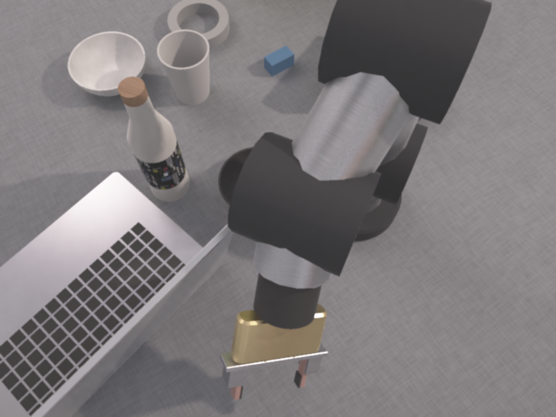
Give me the direct distance from the cup near 186,55 to the laptop near 92,297. In cm, please. Tell me briefly. The cup near 186,55 and the laptop near 92,297 sit about 40.7 centimeters from each other.
Give me the direct distance from point 417,243 to the block near 279,60. In cm, please. Tell me briefly. Point 417,243 and the block near 279,60 sit about 38.1 centimeters from each other.
Give me the direct distance from point 300,386 to point 451,178. In cm, please. Tell me briefly. Point 300,386 and point 451,178 sit about 40.7 centimeters from each other.
Give me the direct distance from point 102,26 to point 10,100. In cm, please. Tell me briefly. Point 102,26 and point 10,100 sit about 21.3 centimeters from each other.
Give me the direct distance from point 9,272 to point 519,83. In cm, please. Tell me briefly. Point 9,272 and point 519,83 sit about 86.8 centimeters from each other.
What's the depth of the cup near 186,55 in this frame? In cm, please. Tell me briefly. The distance from the camera to the cup near 186,55 is 80.0 centimeters.
Quick one: depth of the laptop near 92,297? In cm, please. Tell me briefly. From the viewpoint of this photo, the laptop near 92,297 is 66.7 centimeters away.
